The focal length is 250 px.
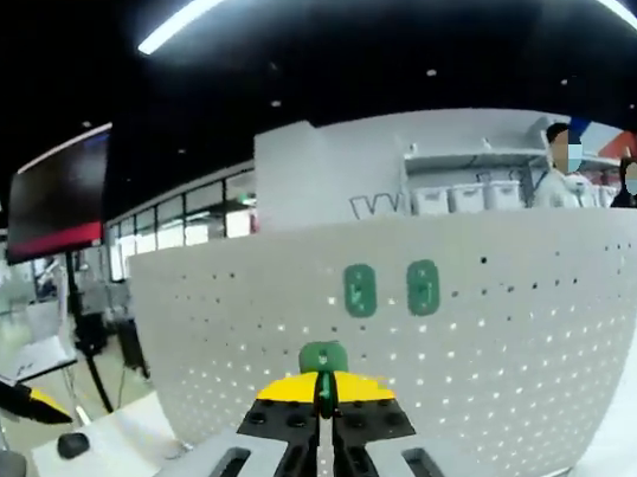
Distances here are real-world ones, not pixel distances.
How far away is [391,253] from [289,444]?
0.16 meters

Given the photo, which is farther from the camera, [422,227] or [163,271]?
[163,271]

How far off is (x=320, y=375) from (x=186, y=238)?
485.5 centimetres

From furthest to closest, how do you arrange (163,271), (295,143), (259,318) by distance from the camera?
1. (295,143)
2. (163,271)
3. (259,318)

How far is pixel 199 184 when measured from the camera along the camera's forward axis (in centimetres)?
413.4

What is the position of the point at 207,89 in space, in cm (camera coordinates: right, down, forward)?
(-112.8, -153.9, 205.3)

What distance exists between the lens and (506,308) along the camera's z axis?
0.519 feet

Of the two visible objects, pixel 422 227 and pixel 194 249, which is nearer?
pixel 422 227

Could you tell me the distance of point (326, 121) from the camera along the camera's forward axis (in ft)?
9.38

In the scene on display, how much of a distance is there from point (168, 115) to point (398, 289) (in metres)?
3.13

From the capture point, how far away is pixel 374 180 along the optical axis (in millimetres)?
2697

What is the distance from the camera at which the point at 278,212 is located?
289.3cm

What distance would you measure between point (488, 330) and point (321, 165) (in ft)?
9.28

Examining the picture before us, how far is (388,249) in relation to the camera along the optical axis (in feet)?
0.63

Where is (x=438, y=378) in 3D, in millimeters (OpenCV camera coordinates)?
(104, 120, 175)

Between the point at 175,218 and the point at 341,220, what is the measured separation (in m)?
3.44

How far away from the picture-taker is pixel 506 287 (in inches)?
6.27

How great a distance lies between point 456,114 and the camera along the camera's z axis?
2.33 meters

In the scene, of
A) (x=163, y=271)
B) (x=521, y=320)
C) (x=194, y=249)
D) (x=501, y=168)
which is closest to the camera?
(x=521, y=320)

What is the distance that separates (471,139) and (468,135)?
57 mm

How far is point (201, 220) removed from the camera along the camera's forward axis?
415.0 cm

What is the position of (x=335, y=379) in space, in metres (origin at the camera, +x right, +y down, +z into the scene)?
(0.007, 0.060, 0.096)

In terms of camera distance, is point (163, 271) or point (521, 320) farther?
point (163, 271)
